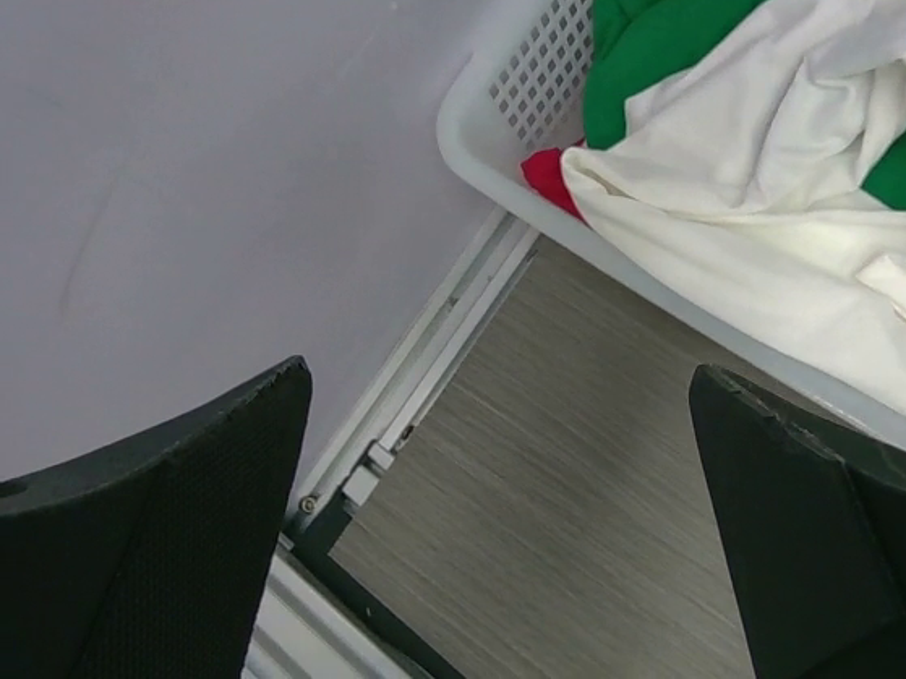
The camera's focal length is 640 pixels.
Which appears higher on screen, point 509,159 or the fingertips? Point 509,159.
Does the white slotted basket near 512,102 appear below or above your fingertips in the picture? Above.
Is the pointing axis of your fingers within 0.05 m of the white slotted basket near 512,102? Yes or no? No.
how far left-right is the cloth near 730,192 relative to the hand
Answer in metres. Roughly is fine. 0.10 m to the right.
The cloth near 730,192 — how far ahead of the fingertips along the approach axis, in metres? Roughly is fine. About 0.14 m.
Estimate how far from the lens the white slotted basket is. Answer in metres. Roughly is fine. About 0.38 m.
